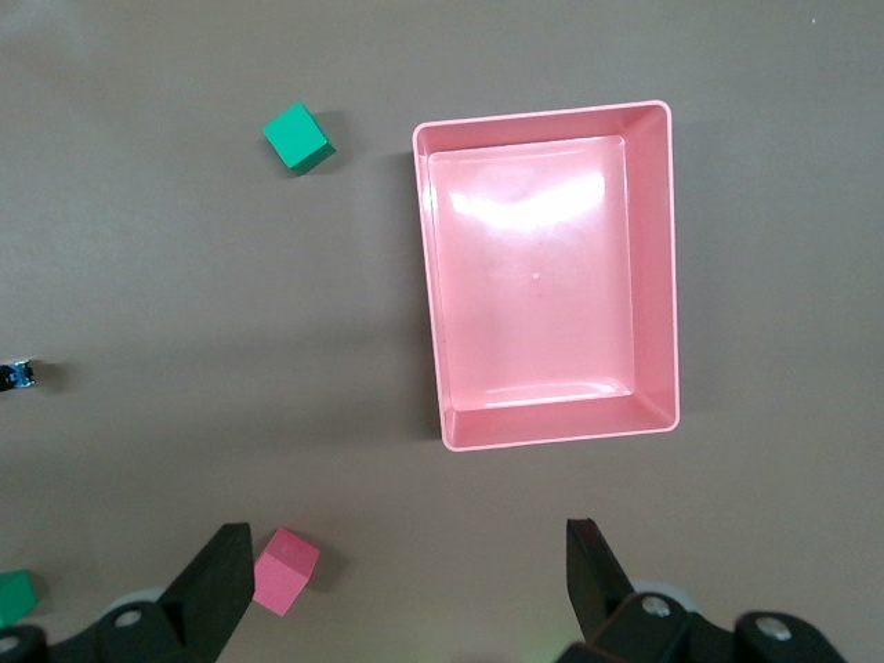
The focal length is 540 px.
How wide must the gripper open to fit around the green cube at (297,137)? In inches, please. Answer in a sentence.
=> Measured across, the green cube at (297,137) comes to 2.0 in.
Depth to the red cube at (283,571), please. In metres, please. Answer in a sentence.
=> Measured from the camera, the red cube at (283,571) is 0.609 m away.
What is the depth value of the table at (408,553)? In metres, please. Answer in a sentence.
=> From the lens, the table at (408,553) is about 0.667 m away.
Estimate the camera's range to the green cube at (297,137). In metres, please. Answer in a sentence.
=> Looking through the camera, the green cube at (297,137) is about 0.540 m away.
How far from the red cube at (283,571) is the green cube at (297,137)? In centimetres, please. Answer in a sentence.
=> The actual distance between the green cube at (297,137) and the red cube at (283,571) is close to 47.7 cm.
